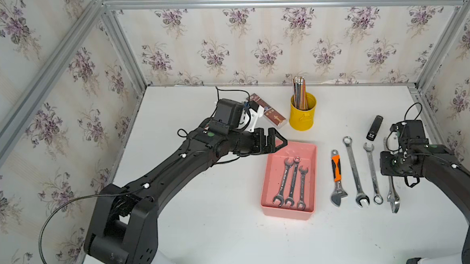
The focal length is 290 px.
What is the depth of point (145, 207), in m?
0.435
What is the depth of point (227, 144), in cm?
65.5
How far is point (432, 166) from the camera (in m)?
0.602
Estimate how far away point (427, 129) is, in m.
1.109
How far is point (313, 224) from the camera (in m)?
0.869
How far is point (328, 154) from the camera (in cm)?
102.0
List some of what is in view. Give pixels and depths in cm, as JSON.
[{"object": "yellow pencil cup", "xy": [299, 119], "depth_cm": 102.4}, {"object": "bundle of coloured pencils", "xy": [300, 85], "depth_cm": 101.3}]
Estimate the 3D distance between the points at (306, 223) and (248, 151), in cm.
30.4
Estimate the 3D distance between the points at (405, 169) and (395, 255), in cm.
26.8
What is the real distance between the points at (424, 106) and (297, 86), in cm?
59.4
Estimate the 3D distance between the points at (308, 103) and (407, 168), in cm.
43.9
